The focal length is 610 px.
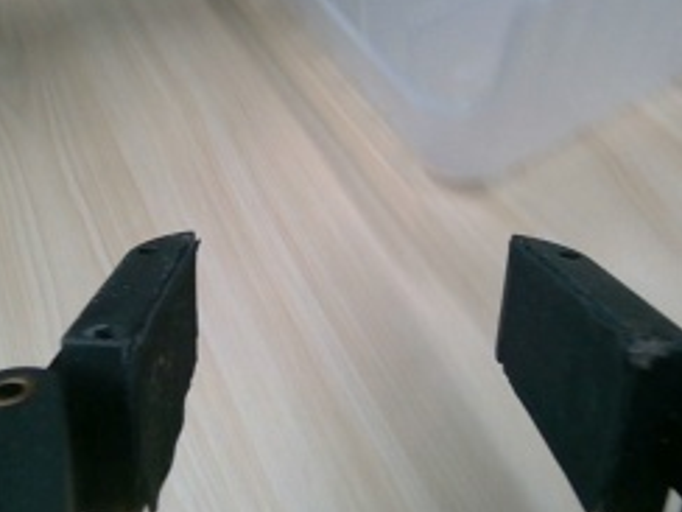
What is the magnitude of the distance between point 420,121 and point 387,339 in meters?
0.074

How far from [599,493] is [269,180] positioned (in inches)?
7.45

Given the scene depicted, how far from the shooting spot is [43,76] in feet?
1.003

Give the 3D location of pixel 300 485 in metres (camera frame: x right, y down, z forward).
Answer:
(-0.013, 0.070, 0.187)

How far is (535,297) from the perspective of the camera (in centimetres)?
9.6

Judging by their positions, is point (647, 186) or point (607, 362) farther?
point (647, 186)

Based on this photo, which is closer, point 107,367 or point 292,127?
point 107,367

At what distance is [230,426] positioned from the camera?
0.199 meters

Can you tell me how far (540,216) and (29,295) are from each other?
0.200 m

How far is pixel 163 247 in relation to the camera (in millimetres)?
92

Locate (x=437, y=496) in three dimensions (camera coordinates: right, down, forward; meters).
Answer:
(0.027, 0.069, 0.181)

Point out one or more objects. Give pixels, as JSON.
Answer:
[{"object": "container", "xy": [512, 12]}]

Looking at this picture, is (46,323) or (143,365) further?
(46,323)

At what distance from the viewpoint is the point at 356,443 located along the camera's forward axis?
0.628 feet

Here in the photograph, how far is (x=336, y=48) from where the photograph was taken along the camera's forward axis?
0.814 ft

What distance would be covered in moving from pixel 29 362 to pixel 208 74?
15.4 cm

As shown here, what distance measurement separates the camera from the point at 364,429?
0.633ft

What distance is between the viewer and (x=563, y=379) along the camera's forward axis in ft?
0.289
